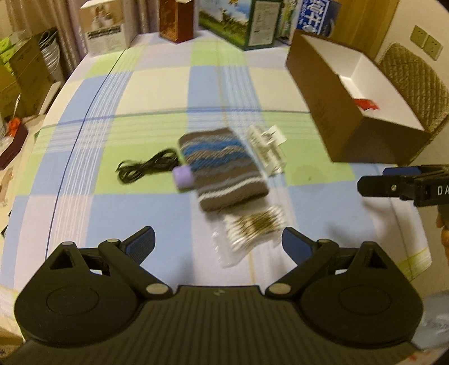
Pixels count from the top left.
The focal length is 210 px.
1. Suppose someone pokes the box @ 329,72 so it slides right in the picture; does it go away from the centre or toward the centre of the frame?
away from the centre
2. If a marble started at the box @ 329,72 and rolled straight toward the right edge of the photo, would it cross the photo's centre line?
no
